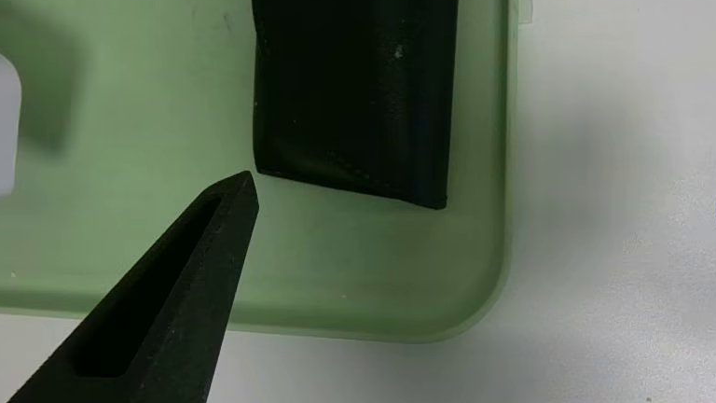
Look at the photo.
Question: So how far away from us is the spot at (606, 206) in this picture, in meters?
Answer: 0.197 m.

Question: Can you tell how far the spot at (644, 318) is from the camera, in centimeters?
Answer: 19.4 cm.

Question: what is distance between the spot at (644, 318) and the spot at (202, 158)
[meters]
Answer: 0.173 m.

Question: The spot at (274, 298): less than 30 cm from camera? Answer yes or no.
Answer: Yes.

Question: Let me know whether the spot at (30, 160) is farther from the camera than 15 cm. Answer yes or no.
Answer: Yes.

